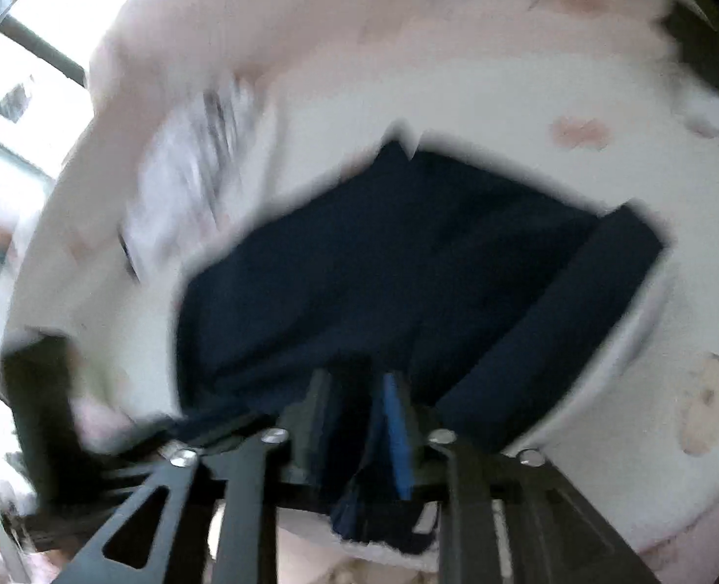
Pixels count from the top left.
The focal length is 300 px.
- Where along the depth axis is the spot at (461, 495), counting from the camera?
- roughly 5.4 cm
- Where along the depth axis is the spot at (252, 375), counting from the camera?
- roughly 20.9 cm
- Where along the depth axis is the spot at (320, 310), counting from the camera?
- roughly 20.2 cm
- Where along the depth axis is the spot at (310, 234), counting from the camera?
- roughly 22.9 cm
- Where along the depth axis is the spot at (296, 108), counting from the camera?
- roughly 36.2 cm
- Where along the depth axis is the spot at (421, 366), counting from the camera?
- roughly 16.3 cm
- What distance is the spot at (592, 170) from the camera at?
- roughly 16.4 cm
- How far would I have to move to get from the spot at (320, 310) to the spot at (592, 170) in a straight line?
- roughly 23.0 cm
